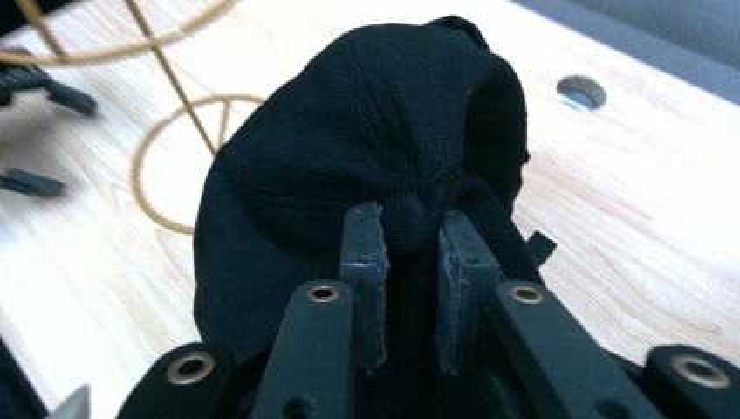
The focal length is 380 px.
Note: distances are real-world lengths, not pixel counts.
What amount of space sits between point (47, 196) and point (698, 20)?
1.90 m

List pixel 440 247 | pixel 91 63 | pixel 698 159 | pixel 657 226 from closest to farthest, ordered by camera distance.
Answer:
pixel 440 247
pixel 657 226
pixel 698 159
pixel 91 63

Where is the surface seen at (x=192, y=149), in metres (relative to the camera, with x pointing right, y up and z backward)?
(-0.170, 0.058, -0.364)

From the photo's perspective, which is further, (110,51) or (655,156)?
(110,51)

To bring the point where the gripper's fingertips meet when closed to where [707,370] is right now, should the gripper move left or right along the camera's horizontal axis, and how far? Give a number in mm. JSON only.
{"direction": "right", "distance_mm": 40}

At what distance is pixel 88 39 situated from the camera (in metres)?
0.45

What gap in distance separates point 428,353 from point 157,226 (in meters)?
0.30

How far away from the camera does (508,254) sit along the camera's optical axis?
13.0cm

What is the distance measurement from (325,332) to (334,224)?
66 millimetres

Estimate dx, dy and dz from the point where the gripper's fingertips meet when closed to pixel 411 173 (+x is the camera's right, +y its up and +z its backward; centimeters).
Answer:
(0.3, 1.6, 0.8)

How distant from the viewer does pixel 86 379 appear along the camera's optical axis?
0.876 ft

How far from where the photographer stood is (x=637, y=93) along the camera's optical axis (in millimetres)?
391

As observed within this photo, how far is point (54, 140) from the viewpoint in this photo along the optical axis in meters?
0.37

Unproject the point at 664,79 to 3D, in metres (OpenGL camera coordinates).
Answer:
(0.314, 0.138, -0.401)

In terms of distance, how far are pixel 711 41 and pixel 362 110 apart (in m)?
1.75

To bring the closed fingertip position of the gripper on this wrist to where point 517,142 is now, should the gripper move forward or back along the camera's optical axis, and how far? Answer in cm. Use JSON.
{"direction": "forward", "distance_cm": 6.0}

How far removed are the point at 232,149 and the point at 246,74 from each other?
29.8 centimetres

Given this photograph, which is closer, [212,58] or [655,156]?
[655,156]

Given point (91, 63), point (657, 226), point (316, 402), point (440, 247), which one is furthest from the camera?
point (91, 63)

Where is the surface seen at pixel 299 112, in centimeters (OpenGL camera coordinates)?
(-2.4, 3.3, -12.9)

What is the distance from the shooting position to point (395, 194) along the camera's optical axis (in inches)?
4.17

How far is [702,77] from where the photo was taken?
3.974 feet

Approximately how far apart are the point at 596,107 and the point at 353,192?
370 mm

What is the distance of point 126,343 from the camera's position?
27.9cm

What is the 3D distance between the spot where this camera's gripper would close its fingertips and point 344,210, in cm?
1.9

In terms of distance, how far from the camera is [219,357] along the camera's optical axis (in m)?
0.06

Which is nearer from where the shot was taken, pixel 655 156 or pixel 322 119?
pixel 322 119
